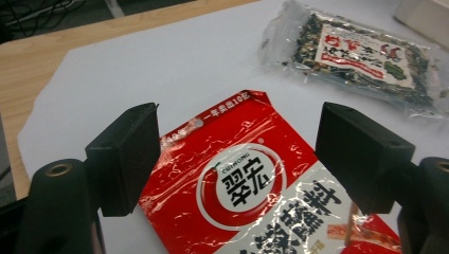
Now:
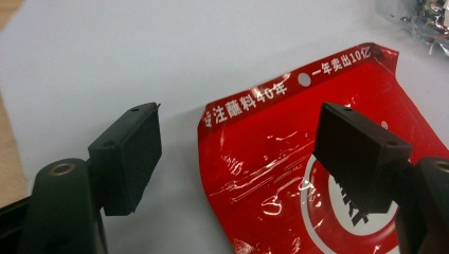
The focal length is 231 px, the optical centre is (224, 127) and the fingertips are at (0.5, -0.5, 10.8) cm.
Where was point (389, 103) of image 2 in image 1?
[267, 125]
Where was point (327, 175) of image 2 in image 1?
[215, 178]
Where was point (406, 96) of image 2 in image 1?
[281, 119]
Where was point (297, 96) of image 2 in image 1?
[194, 134]
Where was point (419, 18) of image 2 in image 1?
[296, 60]
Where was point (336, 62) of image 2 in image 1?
[222, 107]
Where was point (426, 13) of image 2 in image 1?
[303, 54]
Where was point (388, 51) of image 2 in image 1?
[256, 93]
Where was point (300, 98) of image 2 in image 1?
[196, 135]
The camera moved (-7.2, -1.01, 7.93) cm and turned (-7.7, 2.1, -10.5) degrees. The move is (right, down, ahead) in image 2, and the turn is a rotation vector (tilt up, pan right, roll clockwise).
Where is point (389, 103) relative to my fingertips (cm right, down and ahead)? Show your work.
In image 1: (267, 125)
Lens distortion: small
With the camera's turn undone = (267, 125) rotated by (7.7, -2.1, 10.5) degrees = (261, 101)
Parallax in x = 261 - 389 = -128 px
Pixels from centre = 261 - 224 = 37 px
Depth = (focal length · move right - pixels from centre · move ahead) / parallax = (231 · (-7.2) - 37 · 7.93) / (-128) = (-1663.2 - 293.41) / (-128) = -1956.61 / (-128) = 15.3 cm
Right of the camera = (x - centre x) · depth / focal length = (389 - 224) · 15.3 / 231 = 10.9 cm
Down from the camera = (y - centre y) · depth / focal length = (103 - 127) · 15.3 / 231 = -1.6 cm
From the fingertips = (right, down, depth) - fingertips = (10.9, -1.6, 15.3) - (0.5, -0.5, 10.8) = (10.4, -1.1, 4.5) cm
Between the fingers? no
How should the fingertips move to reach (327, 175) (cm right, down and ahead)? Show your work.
In image 1: (215, 178)
Lens distortion: small
With the camera's turn undone = (215, 178) rotated by (7.7, -2.1, 10.5) degrees = (201, 143)
Parallax in x = 201 - 327 = -126 px
Pixels from centre = 201 - 224 = -23 px
Depth = (focal length · move right - pixels from centre · move ahead) / parallax = (231 · (-7.2) - (-23) · 7.93) / (-126) = (-1663.2 - (-182.39)) / (-126) = -1480.81 / (-126) = 11.8 cm
Right of the camera = (x - centre x) · depth / focal length = (327 - 224) · 11.8 / 231 = 5.3 cm
Down from the camera = (y - centre y) · depth / focal length = (175 - 127) · 11.8 / 231 = 2.5 cm
From the fingertips = (right, down, depth) - fingertips = (5.3, 2.5, 11.8) - (0.5, -0.5, 10.8) = (4.8, 3.0, 1.0) cm
Between the fingers? no
